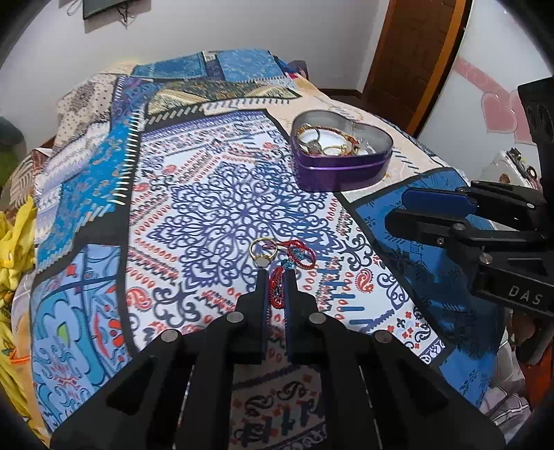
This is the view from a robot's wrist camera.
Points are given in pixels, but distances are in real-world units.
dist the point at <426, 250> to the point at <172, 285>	182 mm
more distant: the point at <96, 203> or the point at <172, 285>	the point at <96, 203>
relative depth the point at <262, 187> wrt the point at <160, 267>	67 mm
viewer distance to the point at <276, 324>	107 mm
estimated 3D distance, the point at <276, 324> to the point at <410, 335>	84 mm
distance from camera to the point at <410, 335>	99 mm
